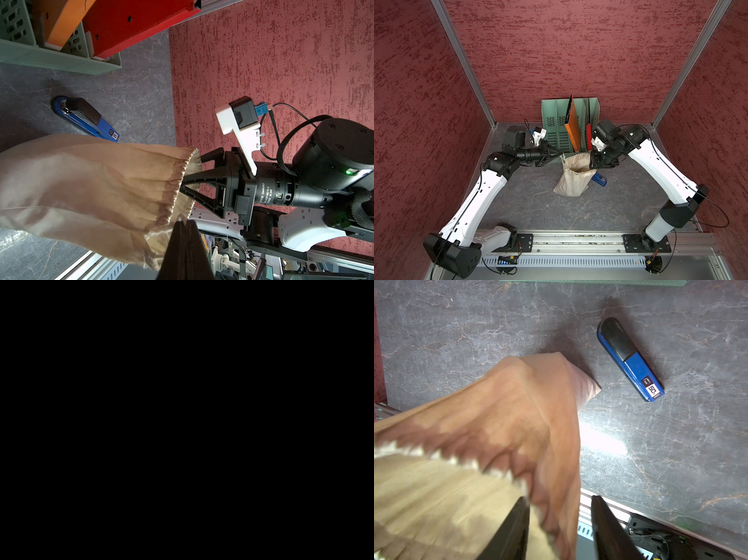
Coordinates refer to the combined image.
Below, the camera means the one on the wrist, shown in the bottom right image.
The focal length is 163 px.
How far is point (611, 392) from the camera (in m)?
0.318
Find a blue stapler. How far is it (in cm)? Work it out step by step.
Location: (630, 358)
Edges: (602, 321), (656, 399)
Span in the image = sqrt((656 - 602)^2 + (399 - 321)^2) = 95 px
Actual span ≈ 14.6 cm
Depth = focal length * actual span / span in the image = 163 * 14.6 / 95 = 25.1 cm
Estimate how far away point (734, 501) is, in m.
0.305
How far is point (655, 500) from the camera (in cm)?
34.8
